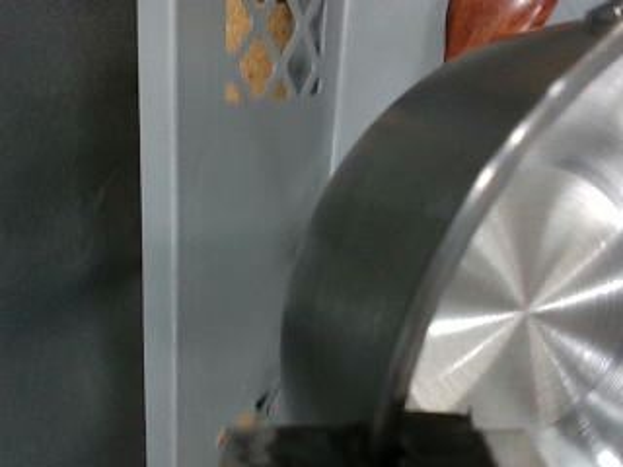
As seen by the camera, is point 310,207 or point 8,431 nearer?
point 310,207

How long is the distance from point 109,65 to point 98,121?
1.41 inches

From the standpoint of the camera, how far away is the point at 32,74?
1.101ft

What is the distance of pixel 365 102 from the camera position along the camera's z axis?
0.954 ft

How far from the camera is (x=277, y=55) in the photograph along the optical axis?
246mm

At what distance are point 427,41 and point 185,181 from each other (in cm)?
13.1

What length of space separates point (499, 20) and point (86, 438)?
0.382 m

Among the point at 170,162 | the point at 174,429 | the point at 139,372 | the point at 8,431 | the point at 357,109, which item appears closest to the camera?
the point at 170,162

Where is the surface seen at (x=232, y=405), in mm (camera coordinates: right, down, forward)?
(-41, 81, 278)

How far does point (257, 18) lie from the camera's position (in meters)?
0.229

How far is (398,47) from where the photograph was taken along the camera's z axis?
10.91 inches

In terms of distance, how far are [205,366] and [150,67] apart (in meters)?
0.123

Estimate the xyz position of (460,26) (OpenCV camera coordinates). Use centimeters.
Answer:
(5.8, -8.6, 25.1)

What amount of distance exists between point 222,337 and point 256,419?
66 millimetres

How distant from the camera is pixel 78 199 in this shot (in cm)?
37.9

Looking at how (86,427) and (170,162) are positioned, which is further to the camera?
(86,427)

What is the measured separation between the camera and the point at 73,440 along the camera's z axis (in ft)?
1.372

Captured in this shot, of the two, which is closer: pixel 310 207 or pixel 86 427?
pixel 310 207

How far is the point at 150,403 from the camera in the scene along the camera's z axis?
24.3 cm

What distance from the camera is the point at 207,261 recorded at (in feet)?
0.772

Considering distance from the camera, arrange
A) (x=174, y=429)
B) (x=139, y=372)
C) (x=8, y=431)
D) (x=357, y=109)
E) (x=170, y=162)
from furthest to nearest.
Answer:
(x=139, y=372) > (x=8, y=431) > (x=357, y=109) > (x=174, y=429) > (x=170, y=162)

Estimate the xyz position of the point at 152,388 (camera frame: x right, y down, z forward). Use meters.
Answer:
(-0.068, 0.062, 0.239)

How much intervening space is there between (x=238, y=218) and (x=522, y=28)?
139 mm
